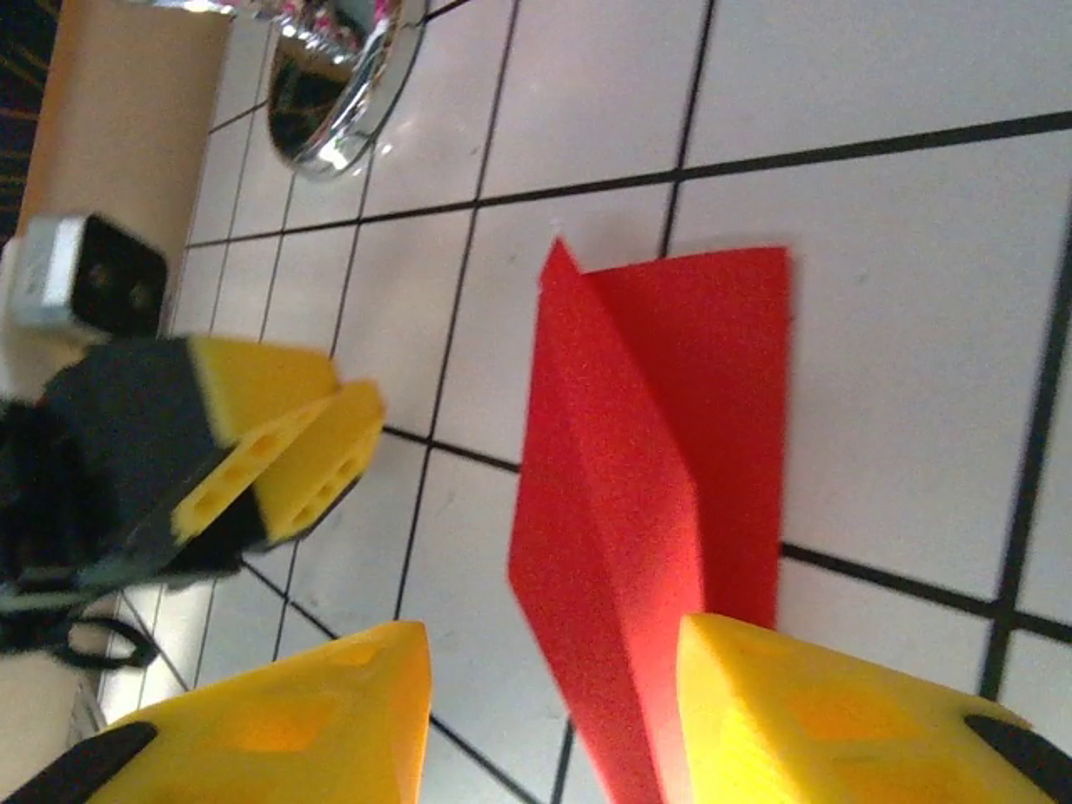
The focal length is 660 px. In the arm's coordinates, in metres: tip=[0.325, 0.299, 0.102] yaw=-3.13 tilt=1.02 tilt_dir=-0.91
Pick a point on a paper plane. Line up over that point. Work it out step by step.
Paper plane: pixel (637, 503)
Going straight down, the gripper lands at: (819, 627)
Error right in the image ≈ -0.043 m
Error up in the image ≈ 0.033 m
Image right, in the arm's axes = (cos(yaw), sin(yaw)) = (cos(-3.13), sin(-3.13)) = (-1.000, -0.012)
Image up, in the arm's axes = (-sin(yaw), cos(yaw)) = (0.012, -1.000)
Move = error right × image right + error up × image up = -0.043 × (-1.000, -0.012) + 0.033 × (0.012, -1.000) = (0.043, -0.032) m
Goal = tip + move = (0.325, 0.299) + (0.043, -0.032) = (0.368, 0.267) m
Distance to move = √(0.043² + (-0.032)²) = 0.054 m
Lined up already (within 0.02 m)? 0.054 ≥ 0.02, so no
